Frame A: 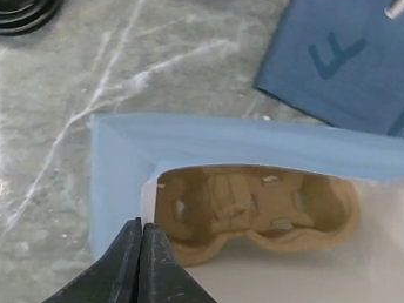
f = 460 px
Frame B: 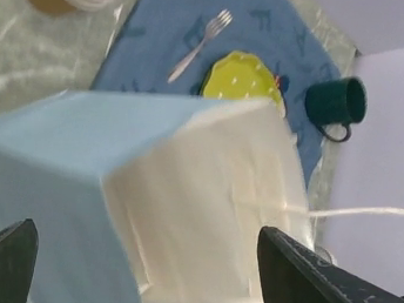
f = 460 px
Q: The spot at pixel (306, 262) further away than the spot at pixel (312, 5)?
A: No
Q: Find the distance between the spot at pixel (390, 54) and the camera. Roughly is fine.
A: ~107 centimetres
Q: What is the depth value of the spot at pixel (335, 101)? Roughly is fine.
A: ~87 centimetres
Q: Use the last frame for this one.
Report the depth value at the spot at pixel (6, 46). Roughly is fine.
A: ~49 centimetres
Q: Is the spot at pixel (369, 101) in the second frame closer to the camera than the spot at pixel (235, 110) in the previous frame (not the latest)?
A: No
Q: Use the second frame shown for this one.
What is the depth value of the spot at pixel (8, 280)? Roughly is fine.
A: ~12 centimetres
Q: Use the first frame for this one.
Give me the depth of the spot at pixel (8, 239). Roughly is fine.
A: ~38 centimetres
